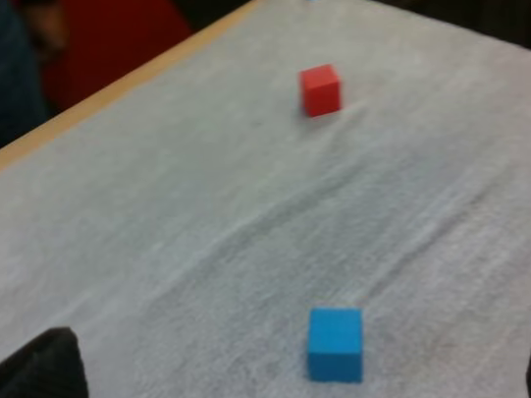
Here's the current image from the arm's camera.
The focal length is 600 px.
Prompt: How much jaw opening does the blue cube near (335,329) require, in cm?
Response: 3.9 centimeters

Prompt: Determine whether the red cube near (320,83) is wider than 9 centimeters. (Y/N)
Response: N

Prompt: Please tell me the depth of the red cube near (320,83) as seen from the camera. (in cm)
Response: 66.4 centimeters

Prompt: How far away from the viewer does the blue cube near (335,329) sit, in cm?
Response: 44.0 centimeters

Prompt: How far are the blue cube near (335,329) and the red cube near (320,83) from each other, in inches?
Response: 12.6 inches

